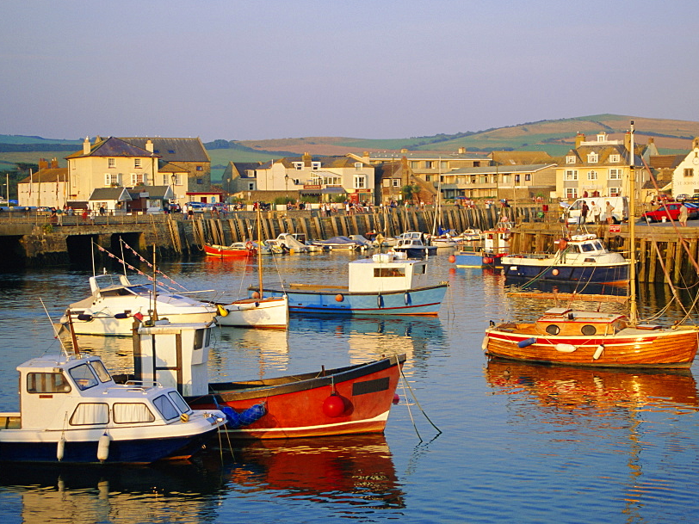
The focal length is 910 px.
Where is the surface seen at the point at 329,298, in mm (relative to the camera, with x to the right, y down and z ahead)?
(-1007, 1807, 45671)

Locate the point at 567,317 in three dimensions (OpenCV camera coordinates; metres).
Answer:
(7.70, 1.94, 32.01)

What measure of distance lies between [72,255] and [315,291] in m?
39.4

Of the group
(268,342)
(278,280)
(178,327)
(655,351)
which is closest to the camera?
(178,327)

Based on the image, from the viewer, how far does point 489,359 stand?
3383 centimetres

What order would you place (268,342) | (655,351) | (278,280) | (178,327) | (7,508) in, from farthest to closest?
(278,280), (268,342), (655,351), (178,327), (7,508)

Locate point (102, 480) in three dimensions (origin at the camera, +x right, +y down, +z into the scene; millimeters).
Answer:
(-5529, 4906, 20658)

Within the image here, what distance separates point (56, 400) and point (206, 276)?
46.6 meters

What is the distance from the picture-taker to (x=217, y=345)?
128 ft

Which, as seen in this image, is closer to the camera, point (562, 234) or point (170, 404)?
point (170, 404)

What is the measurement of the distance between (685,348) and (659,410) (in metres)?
4.78

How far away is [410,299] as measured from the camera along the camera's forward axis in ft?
148

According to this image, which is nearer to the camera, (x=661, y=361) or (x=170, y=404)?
(x=170, y=404)

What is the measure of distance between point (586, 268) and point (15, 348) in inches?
1289

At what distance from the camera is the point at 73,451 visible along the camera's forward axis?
2073cm

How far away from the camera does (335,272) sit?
69.2 metres

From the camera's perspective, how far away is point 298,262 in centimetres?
7943

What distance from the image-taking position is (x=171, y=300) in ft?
131

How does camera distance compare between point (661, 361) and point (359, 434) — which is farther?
point (661, 361)

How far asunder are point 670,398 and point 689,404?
819 millimetres

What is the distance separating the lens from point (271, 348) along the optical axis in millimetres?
37569

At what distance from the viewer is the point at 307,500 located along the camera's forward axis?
19.5 meters

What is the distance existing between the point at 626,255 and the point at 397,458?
1594 inches
